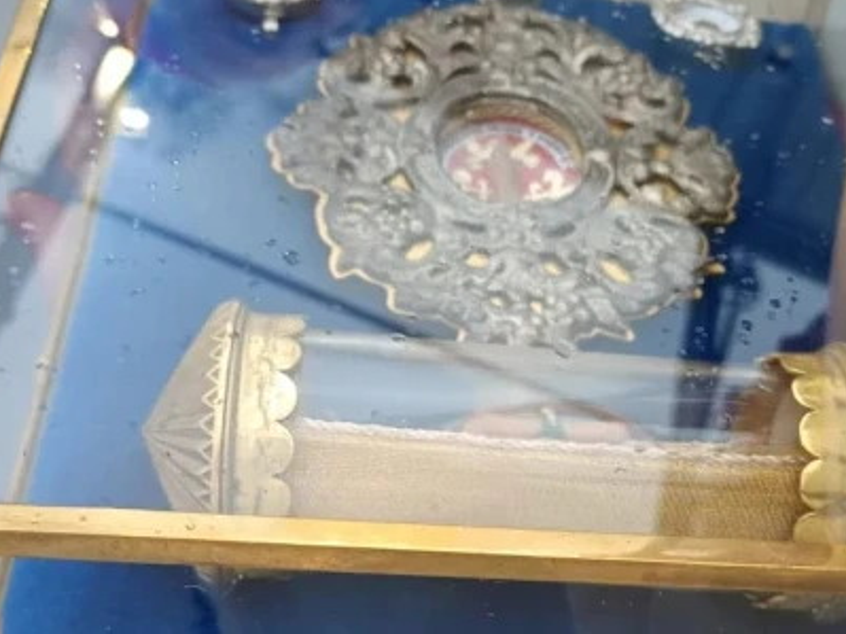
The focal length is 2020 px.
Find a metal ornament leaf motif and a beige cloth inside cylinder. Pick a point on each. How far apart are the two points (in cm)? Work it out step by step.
Metal ornament leaf motif: pixel (548, 191), depth ≈ 80.8 cm
Beige cloth inside cylinder: pixel (541, 482), depth ≈ 63.9 cm
Gap across the image ≈ 9.6 cm
Depth gap = 80.8 - 63.9 = 16.9 cm
Distance = √(gap across the image² + depth gap²) = √(9.6² + 16.9²) = 19.4 cm
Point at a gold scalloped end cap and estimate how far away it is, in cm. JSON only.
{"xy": [842, 461], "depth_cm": 65.9}
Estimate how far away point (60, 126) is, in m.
0.765
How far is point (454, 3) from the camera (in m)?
0.919
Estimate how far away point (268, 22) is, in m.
0.889
